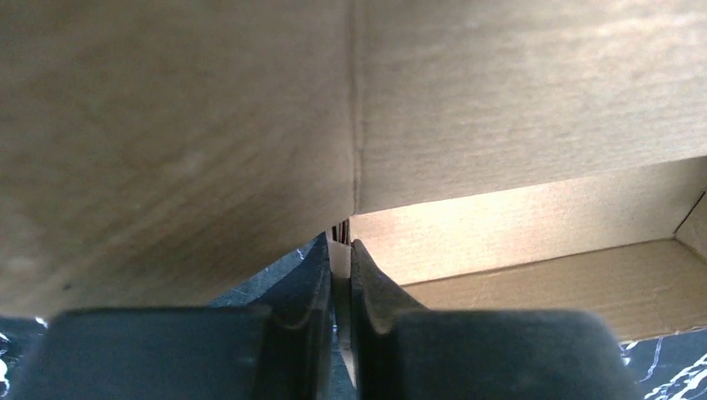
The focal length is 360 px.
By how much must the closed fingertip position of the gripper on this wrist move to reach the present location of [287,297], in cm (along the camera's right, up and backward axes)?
(-1.2, -0.5, 6.4)

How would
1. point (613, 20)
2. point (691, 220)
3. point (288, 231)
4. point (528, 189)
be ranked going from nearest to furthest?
point (613, 20), point (288, 231), point (528, 189), point (691, 220)

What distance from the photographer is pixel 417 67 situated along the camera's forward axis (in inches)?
2.48

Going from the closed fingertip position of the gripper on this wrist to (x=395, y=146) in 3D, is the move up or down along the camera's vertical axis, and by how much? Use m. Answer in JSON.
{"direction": "up", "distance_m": 0.030}

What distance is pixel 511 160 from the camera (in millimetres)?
85

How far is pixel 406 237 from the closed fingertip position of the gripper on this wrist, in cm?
3.9

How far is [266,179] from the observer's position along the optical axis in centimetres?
7.2

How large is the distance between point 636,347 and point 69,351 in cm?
33.5

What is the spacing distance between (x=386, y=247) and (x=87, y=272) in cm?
12.6

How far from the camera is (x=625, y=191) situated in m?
0.164

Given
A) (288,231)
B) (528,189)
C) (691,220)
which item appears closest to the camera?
(288,231)

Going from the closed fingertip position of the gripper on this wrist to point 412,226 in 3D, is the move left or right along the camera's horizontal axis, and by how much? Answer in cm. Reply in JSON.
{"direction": "right", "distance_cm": 3.3}

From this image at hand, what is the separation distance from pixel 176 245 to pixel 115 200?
0.054ft

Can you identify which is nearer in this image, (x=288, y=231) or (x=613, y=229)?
(x=288, y=231)

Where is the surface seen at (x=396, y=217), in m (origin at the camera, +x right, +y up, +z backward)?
(0.023, -0.007, -0.166)

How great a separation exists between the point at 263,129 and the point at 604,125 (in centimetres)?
7.6

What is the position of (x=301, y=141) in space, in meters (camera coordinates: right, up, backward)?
(-0.009, 0.012, -0.069)

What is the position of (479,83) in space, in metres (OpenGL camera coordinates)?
(0.025, 0.023, -0.068)

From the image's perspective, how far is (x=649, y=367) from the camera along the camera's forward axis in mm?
268

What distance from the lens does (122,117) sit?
0.054 metres

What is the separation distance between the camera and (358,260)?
0.117 meters

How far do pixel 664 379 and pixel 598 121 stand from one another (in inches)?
12.48

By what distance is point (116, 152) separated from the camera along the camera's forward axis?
0.188ft

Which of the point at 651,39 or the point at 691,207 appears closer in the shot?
the point at 651,39

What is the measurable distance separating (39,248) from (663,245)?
0.840ft

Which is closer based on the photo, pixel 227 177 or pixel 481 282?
pixel 227 177

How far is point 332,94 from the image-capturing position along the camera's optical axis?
6.3 cm
